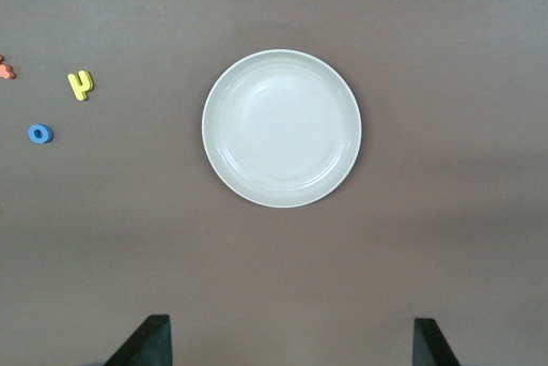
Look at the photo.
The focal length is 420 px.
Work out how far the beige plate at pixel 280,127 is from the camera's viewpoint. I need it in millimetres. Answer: 535
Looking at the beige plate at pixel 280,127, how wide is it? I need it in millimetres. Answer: 201
